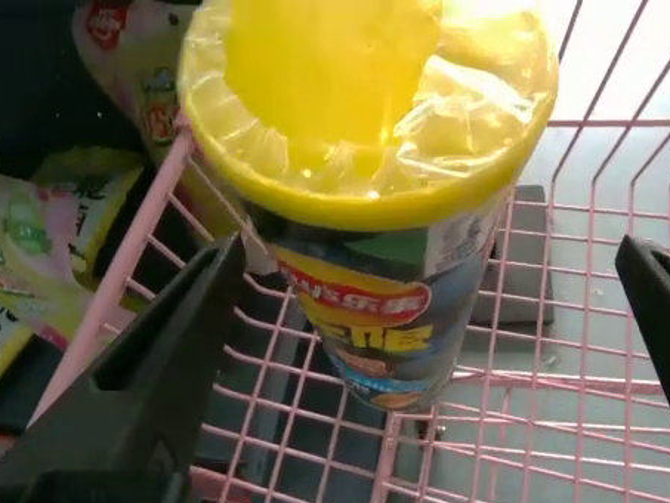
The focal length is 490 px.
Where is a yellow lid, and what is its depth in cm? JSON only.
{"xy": [369, 104], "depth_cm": 8.5}
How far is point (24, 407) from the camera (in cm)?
41.6
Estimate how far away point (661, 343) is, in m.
0.10
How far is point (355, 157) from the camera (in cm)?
8.1
